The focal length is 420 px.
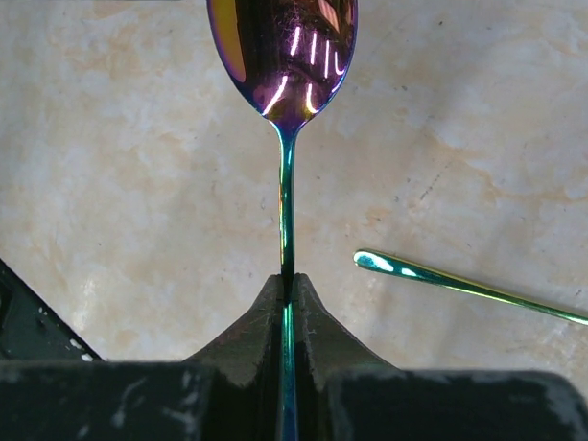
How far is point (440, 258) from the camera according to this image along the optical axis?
0.221m

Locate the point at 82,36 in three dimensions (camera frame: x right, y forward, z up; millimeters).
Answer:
(-165, 325, 143)

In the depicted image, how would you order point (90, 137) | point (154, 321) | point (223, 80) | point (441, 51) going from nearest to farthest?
point (441, 51), point (223, 80), point (154, 321), point (90, 137)

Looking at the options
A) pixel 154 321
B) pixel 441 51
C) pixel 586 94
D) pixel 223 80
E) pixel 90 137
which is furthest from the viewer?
pixel 90 137

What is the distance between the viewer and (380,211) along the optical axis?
233mm

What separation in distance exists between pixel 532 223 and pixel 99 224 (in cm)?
29.5

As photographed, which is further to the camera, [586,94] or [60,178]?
[60,178]

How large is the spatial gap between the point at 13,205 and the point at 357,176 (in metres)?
0.308

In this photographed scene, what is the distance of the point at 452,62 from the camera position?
0.709ft

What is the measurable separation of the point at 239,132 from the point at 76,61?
0.535 ft

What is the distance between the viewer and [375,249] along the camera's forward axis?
23.5 centimetres

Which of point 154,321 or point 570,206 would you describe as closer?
point 570,206

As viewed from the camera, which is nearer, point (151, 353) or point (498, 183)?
point (498, 183)

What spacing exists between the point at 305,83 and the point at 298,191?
0.467 ft

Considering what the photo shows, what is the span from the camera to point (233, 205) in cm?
27.3

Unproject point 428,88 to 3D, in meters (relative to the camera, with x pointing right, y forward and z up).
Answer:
(0.072, 0.221, 0.071)

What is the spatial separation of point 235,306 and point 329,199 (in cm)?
9.5

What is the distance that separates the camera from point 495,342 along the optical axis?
0.690 feet

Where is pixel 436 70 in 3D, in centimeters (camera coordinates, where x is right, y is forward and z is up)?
(7.6, 21.9, 8.0)

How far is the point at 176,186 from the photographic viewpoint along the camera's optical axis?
0.291m

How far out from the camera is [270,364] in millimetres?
75

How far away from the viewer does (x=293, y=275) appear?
0.463ft
